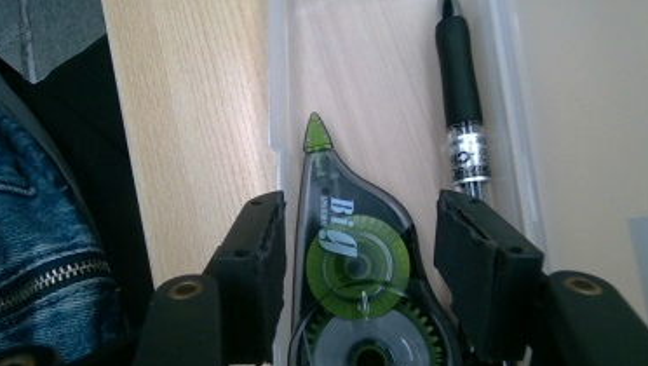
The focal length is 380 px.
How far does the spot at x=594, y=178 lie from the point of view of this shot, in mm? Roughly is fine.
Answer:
It's about 121mm away.
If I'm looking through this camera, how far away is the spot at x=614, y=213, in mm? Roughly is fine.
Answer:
Its depth is about 118mm.
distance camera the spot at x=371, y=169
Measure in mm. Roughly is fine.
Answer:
That's 132mm.
